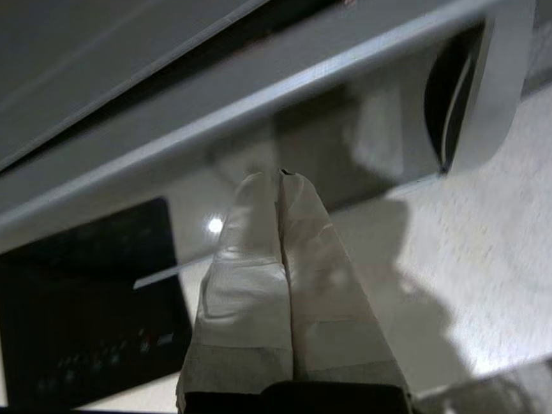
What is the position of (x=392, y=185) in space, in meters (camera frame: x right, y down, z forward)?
(0.112, -0.020, 0.411)

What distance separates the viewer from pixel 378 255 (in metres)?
0.434

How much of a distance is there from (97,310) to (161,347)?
0.366 ft

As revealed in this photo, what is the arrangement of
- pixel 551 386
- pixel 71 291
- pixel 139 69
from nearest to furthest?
pixel 139 69
pixel 551 386
pixel 71 291

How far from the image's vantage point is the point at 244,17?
199 millimetres

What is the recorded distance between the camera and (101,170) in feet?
0.685

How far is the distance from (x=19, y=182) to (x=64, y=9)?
4.33 inches

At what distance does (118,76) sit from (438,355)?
0.367 meters

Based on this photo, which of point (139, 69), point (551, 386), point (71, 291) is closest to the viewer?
point (139, 69)

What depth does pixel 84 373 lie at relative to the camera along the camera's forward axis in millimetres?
512

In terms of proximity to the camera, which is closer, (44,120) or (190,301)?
(44,120)

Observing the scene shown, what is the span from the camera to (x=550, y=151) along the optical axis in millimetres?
407

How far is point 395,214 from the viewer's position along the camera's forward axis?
1.433 ft

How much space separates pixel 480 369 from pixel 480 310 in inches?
2.03

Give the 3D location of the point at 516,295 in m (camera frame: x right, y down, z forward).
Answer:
(0.216, 0.080, 0.392)

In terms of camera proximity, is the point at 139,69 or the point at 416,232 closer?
the point at 139,69

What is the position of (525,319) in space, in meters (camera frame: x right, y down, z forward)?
(0.221, 0.100, 0.386)

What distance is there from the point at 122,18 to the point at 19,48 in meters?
0.085

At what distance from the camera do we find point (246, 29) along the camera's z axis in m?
0.196

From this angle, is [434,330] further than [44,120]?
Yes

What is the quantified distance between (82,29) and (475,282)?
38.7cm

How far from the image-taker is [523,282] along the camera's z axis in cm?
39.2

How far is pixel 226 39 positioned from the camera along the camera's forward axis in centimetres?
20.0
